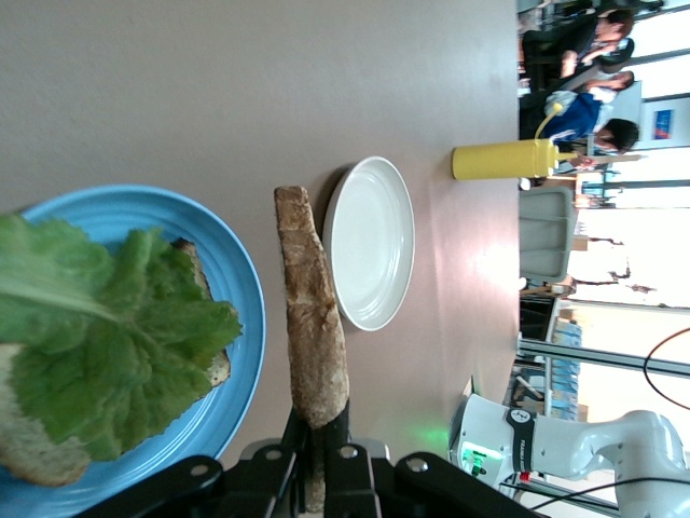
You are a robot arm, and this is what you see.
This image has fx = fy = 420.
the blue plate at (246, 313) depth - 333 millimeters
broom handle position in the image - not visible
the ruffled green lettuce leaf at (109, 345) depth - 219 millimeters
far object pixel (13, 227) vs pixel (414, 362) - pixel (414, 362)
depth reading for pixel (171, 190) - 288 millimeters
